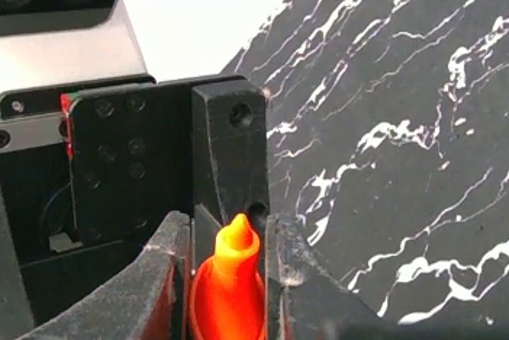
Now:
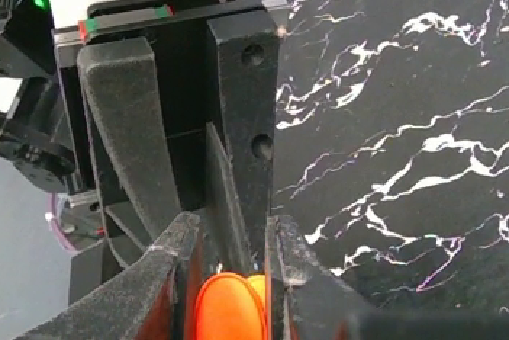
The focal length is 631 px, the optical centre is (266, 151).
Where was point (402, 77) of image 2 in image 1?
[364, 202]
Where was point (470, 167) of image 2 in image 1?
[451, 293]
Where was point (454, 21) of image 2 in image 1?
[406, 126]
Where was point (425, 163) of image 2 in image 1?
[402, 298]
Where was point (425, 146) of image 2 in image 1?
[399, 276]
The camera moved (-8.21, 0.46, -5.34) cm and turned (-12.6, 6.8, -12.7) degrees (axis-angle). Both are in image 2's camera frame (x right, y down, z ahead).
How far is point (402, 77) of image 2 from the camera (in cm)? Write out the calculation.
In image 1: (364, 202)
Lens distortion: small
Without the rotation = (364, 202) rotated by (12.6, -6.8, 12.7) degrees = (291, 76)
Parallax in x = 291 − 402 = -111 px
Pixels from centre = 291 − 266 = 25 px
Depth = (focal length × move right − pixels from centre × move ahead) ÷ parallax = (631 × (-8.21) − 25 × (-5.34)) ÷ (-111) = (-5180.51 − (-133.5)) ÷ (-111) = -5047.01 ÷ (-111) = 45.5 cm
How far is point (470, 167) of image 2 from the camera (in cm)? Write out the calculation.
In image 1: (451, 293)
Lens distortion: small
Without the rotation = (451, 293) rotated by (12.6, -6.8, 12.7) degrees = (350, 178)
Parallax in x = 350 − 470 = -120 px
Pixels from centre = 350 − 266 = 84 px
Depth = (focal length × move right − pixels from centre × move ahead) ÷ parallax = (631 × (-8.21) − 84 × (-5.34)) ÷ (-120) = (-5180.51 − (-448.56)) ÷ (-120) = -4731.95 ÷ (-120) = 39.4 cm
